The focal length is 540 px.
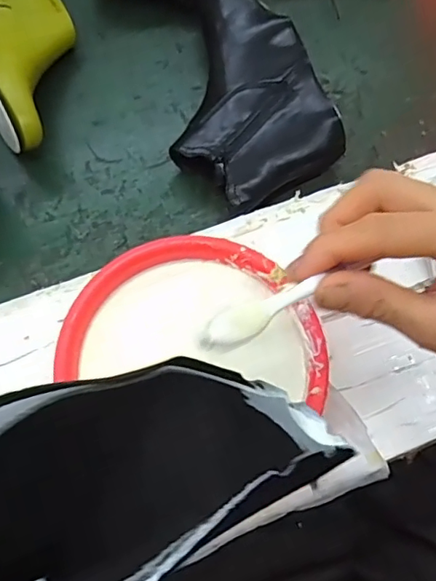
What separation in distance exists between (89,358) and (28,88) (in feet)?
0.994

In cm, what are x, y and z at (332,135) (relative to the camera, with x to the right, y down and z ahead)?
(11.2, -15.3, 52.5)

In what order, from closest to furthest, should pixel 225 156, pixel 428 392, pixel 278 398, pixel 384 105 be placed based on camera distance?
pixel 278 398 < pixel 428 392 < pixel 225 156 < pixel 384 105

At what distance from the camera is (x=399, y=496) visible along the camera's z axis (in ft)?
1.630

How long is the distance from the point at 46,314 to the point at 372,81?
17.42 inches

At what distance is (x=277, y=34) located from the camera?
54.0 cm

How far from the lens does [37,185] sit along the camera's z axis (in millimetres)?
565

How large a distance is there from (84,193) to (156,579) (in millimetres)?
466

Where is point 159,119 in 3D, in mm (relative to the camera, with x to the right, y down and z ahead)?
(-65, -190, 592)

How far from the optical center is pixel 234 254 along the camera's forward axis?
42.0cm

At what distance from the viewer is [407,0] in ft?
2.303

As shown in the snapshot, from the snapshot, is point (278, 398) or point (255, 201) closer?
point (278, 398)

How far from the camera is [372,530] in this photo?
488mm

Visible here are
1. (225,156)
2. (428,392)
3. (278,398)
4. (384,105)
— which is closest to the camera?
(278,398)

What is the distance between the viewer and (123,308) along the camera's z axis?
0.410 m

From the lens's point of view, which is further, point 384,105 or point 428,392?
point 384,105

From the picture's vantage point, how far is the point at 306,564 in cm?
47.5

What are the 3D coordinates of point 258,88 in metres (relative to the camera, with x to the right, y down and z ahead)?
(0.041, -0.205, 0.541)

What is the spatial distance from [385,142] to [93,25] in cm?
36.8

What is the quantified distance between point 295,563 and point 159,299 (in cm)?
26.1

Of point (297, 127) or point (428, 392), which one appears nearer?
point (428, 392)

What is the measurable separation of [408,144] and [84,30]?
39.7cm

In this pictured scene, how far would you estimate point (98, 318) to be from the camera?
0.403 metres
